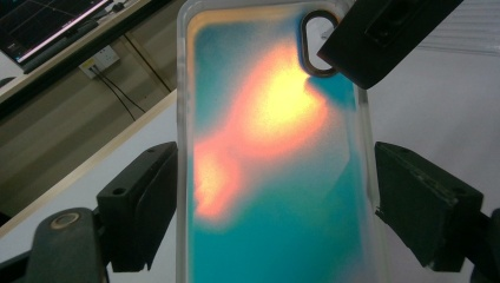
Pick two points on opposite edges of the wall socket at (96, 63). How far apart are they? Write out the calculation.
Real size ≈ 16.9 cm
Edges: (84, 72), (114, 51)
Size in pixels = √((114 - 84)² + (72 - 51)²) = 37 px
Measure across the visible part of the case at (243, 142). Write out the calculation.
Real size ≈ 6.4 cm
Edges: (179, 142), (362, 142)
Size in pixels = 362 - 179 = 183 px
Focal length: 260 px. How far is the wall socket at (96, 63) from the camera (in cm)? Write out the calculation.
Depth = focal length · real size / size in pixels = 260 · 16.9 / 37 = 118.8 cm
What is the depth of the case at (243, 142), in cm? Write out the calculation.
Depth = focal length · real size / size in pixels = 260 · 6.4 / 183 = 9.1 cm
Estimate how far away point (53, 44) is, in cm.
139.5
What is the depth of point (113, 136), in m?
1.381
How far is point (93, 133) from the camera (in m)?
1.324
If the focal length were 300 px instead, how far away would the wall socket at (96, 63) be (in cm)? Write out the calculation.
Depth = focal length · real size / size in pixels = 300 · 16.9 / 37 = 137.0 cm
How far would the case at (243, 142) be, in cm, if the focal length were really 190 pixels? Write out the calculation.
Depth = focal length · real size / size in pixels = 190 · 6.4 / 183 = 6.6 cm
